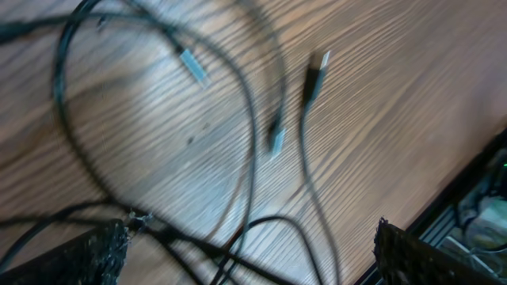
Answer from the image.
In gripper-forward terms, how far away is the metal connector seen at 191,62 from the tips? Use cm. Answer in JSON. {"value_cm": 11.1}
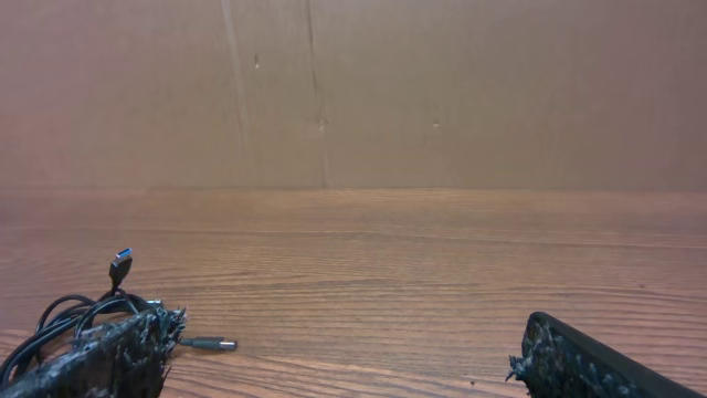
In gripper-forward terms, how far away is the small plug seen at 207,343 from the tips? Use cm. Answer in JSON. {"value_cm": 17.3}
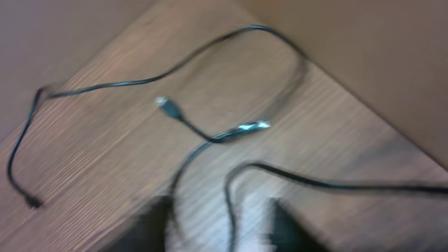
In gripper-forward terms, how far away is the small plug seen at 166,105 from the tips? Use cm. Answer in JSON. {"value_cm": 21.5}
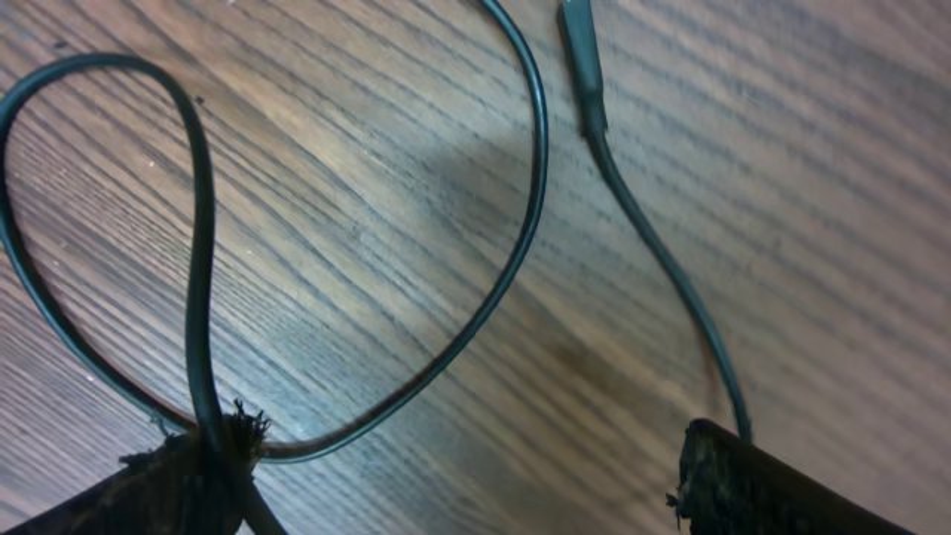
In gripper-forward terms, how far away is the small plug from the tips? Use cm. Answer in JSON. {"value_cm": 7.5}
